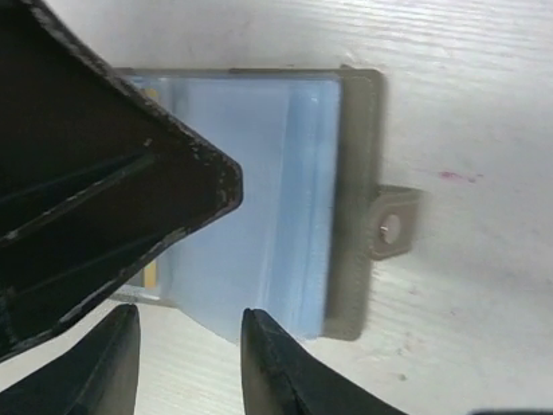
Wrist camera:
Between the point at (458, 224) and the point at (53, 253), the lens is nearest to the point at (53, 253).
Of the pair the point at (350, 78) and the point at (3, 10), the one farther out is the point at (350, 78).
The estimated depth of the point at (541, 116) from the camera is 8.3in.
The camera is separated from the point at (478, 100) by 8.4in.
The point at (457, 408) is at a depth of 9.3in.
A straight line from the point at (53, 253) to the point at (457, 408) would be 7.1in long.
